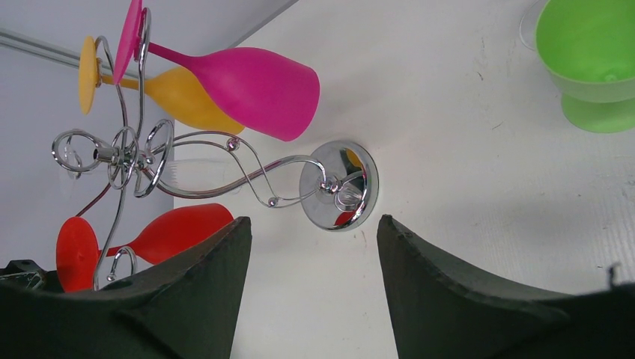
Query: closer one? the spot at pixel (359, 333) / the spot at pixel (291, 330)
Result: spot at pixel (359, 333)
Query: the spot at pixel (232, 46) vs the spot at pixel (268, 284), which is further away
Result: spot at pixel (232, 46)
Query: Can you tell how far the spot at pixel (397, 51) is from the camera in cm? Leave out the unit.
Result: 48
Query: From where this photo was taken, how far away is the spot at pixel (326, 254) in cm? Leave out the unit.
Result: 53
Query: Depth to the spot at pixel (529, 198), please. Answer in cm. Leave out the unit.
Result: 36
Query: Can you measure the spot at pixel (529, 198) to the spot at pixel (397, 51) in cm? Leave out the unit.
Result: 27
